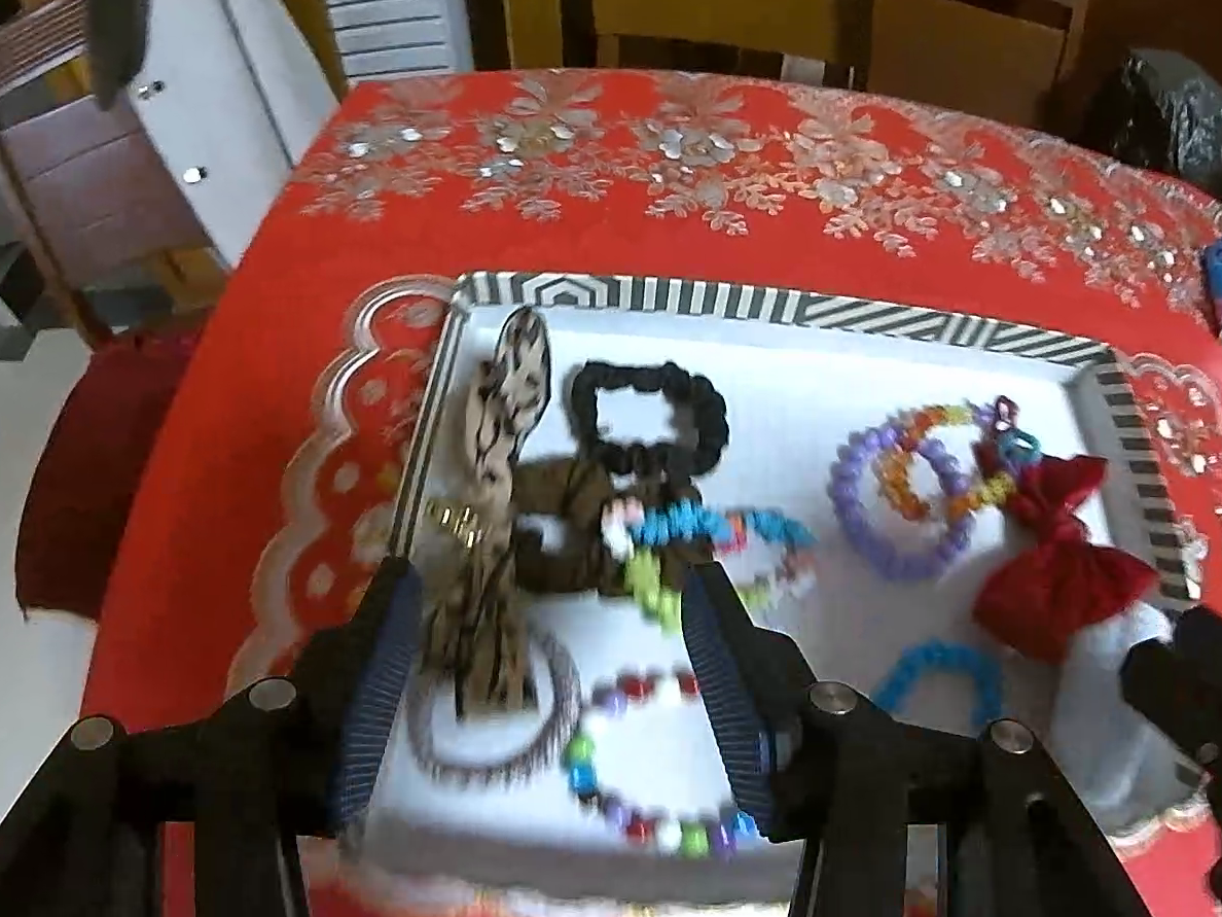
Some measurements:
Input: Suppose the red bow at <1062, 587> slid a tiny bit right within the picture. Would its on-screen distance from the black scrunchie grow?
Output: yes
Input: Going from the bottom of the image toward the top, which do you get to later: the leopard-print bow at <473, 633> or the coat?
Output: the coat
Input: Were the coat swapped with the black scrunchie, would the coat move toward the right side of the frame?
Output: yes
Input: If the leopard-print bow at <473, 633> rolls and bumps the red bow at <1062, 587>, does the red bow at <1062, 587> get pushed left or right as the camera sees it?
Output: right
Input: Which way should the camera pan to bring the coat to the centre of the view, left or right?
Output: left
